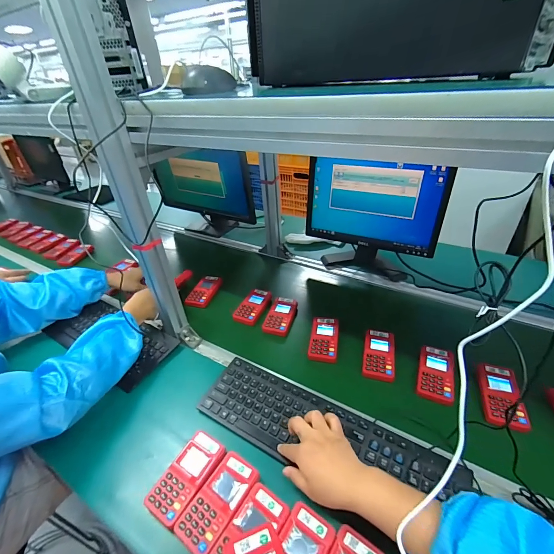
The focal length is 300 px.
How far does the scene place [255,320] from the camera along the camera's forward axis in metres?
0.748

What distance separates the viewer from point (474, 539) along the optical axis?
28.1 centimetres

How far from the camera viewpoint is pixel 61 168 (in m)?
1.732

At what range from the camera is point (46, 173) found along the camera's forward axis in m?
1.708

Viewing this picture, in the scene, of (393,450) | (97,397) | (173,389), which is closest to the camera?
(393,450)

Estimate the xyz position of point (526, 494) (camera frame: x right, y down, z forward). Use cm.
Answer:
(33.2, 28.9, 39.2)

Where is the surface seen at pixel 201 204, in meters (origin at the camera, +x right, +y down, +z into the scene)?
(-0.297, -0.283, 1.159)

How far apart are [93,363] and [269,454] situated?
0.339 meters

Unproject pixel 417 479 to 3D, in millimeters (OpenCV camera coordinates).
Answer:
(200, 289, 420)

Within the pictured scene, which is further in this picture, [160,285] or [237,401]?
[160,285]

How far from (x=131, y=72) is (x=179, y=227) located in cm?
67.1

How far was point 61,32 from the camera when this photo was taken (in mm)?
379

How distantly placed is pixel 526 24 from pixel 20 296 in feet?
3.225

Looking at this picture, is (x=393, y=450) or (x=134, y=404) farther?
(x=134, y=404)

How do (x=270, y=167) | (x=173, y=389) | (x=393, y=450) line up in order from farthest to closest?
(x=270, y=167)
(x=173, y=389)
(x=393, y=450)

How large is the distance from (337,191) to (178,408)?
669mm

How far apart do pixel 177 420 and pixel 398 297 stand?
0.609 m

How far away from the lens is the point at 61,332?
0.734 metres

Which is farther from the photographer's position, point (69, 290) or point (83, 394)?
point (69, 290)

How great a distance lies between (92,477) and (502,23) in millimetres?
809

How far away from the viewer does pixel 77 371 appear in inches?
19.51

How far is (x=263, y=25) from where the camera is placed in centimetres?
44.2

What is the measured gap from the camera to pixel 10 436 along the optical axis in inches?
16.17
